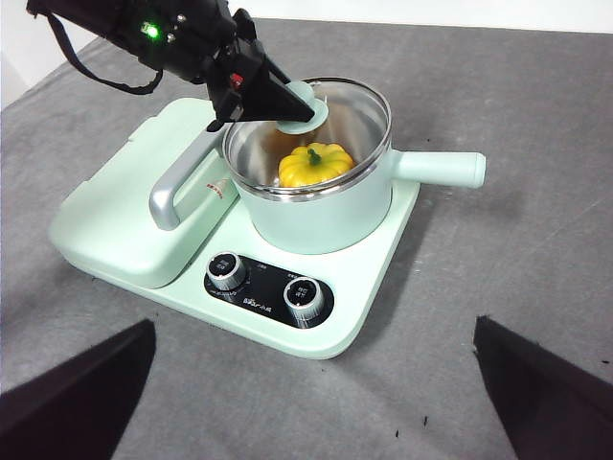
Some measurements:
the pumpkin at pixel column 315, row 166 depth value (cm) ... 42
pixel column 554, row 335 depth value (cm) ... 38
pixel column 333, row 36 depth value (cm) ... 79
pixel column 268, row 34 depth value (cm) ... 83
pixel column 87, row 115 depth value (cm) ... 76
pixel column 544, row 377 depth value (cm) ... 9
